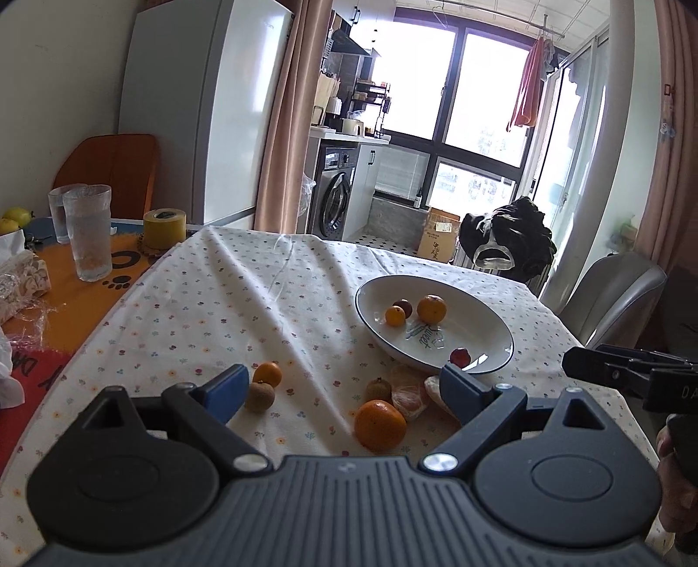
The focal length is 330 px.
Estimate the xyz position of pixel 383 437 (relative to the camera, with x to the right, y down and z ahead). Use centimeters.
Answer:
(3.0, 11.5, 23.6)

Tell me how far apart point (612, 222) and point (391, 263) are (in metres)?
1.23

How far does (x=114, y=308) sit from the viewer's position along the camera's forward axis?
31.3 cm

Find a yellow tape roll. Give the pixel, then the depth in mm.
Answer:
[165, 229], 475 mm

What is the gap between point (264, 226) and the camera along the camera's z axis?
133.9 centimetres

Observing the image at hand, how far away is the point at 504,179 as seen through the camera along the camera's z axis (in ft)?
8.34

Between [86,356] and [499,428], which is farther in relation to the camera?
[86,356]

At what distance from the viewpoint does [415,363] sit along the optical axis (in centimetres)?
31.0

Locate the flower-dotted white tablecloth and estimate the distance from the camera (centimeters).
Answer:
[227,314], 36.6 centimeters

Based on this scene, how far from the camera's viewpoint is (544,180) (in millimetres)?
1854

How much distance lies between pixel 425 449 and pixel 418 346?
147 millimetres

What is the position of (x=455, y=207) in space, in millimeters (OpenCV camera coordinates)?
(1020, -773, 2827)

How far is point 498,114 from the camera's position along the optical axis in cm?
227.1

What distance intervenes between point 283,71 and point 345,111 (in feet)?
5.86

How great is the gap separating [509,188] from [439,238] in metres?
0.87

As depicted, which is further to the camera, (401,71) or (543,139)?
(401,71)

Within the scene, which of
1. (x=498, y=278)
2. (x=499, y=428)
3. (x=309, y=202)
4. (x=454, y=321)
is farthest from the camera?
(x=309, y=202)

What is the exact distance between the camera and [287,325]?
0.37 metres

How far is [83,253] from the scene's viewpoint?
0.34 m
